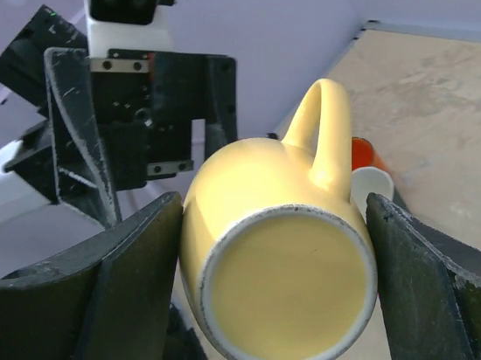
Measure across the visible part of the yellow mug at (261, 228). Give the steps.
Actual size ≈ 5.8 cm
Opposite edges: (181, 242), (359, 213)
Size in the image = √((359 − 181)² + (242 − 213)²) = 180 px
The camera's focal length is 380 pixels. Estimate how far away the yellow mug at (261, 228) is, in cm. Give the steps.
Depth = focal length × actual size ÷ size in the image = 380 × 5.8 ÷ 180 = 12.2 cm
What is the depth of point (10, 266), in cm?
72.1
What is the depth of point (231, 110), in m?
0.280
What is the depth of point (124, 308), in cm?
8.8
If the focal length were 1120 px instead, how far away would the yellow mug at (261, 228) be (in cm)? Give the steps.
Depth = focal length × actual size ÷ size in the image = 1120 × 5.8 ÷ 180 = 36.1 cm
